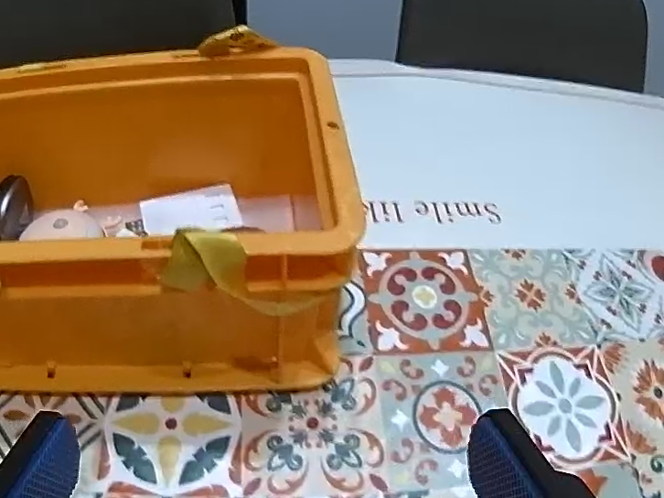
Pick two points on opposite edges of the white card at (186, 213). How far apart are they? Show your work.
Actual size ~ 7.5 cm
Edges: (143, 222), (237, 204)
Apparent size = sqrt((237 - 143)**2 + (222 - 204)**2) = 96 px
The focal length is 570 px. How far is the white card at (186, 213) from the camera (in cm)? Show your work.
Distance = focal length * actual size / apparent size = 570 * 7.5 / 96 = 44.5 cm
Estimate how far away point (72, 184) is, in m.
0.442
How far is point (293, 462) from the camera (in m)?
0.340
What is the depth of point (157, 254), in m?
0.257
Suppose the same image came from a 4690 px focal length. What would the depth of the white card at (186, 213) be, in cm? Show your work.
Distance = focal length * actual size / apparent size = 4690 * 7.5 / 96 = 366.4 cm
